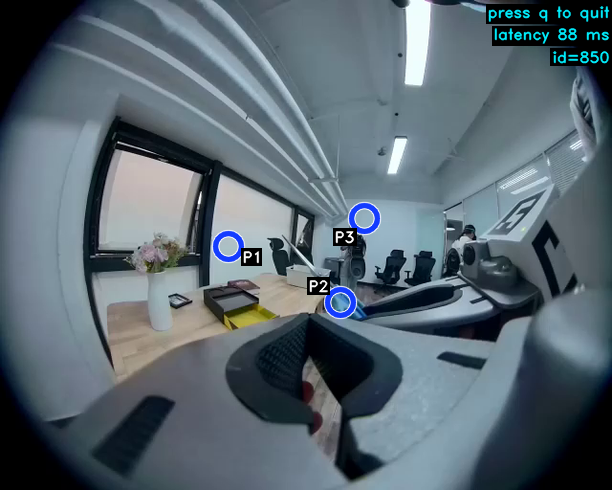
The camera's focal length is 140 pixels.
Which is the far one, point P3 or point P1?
Of point P3 and point P1, the one with the larger depth is point P3.
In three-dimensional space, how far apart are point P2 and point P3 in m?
The actual distance between point P2 and point P3 is close to 4.23 meters.
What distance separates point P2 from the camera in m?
The estimated depth of point P2 from the camera is 0.11 meters.
